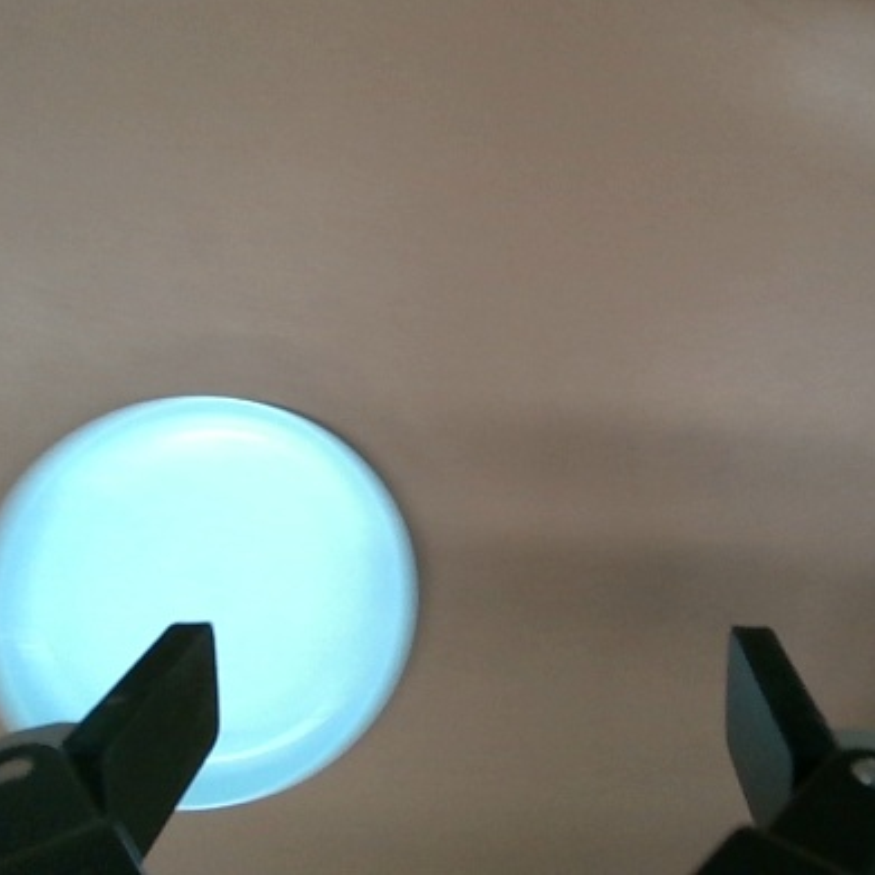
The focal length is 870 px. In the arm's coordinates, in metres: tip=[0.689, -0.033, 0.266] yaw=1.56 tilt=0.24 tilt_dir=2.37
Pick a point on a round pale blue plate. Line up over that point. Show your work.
Round pale blue plate: at (222, 511)
Where the gripper would land: (418, 522)
Offset right in the image ≈ -0.091 m
Offset up in the image ≈ 0.009 m
Image right, in the arm's axes = (cos(yaw), sin(yaw)) = (cos(1.56), sin(1.56)) = (0.011, 1.000)
Image up, in the arm's axes = (-sin(yaw), cos(yaw)) = (-1.000, 0.011)
Move = offset right · image right + offset up · image up = -0.091 · (0.011, 1.000) + 0.009 · (-1.000, 0.011) = (-0.010, -0.091) m
Goal = tip + move = (0.689, -0.033) + (-0.010, -0.091) = (0.679, -0.124) m
Distance to move = √((-0.010)² + (-0.091)²) = 0.092 m
Lined up already (within 0.02 m)? 0.092 ≥ 0.02, so no
